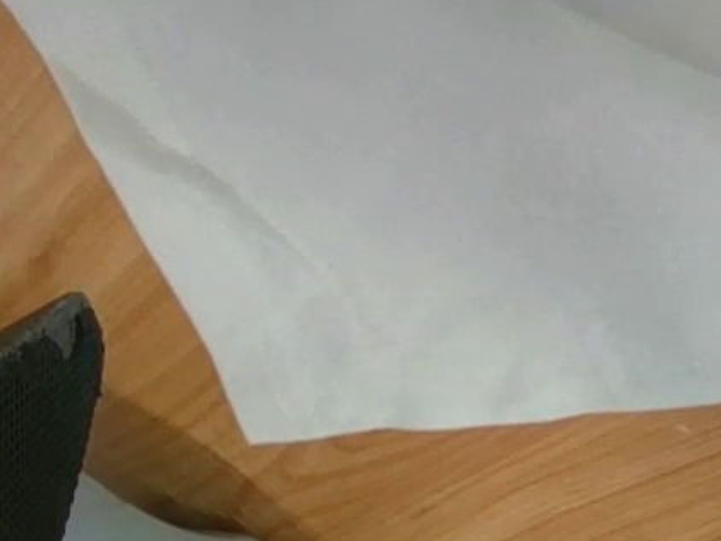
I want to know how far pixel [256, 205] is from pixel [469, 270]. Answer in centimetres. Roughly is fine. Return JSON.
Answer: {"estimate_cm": 5}
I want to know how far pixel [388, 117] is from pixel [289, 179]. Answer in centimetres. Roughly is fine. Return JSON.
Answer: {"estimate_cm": 3}
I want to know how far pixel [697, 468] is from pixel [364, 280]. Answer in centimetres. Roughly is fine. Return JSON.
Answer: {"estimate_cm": 9}
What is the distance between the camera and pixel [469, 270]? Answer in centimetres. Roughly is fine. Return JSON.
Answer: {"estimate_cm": 23}
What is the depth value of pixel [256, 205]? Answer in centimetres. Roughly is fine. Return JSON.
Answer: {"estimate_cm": 24}
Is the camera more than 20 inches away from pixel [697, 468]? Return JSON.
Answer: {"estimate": false}
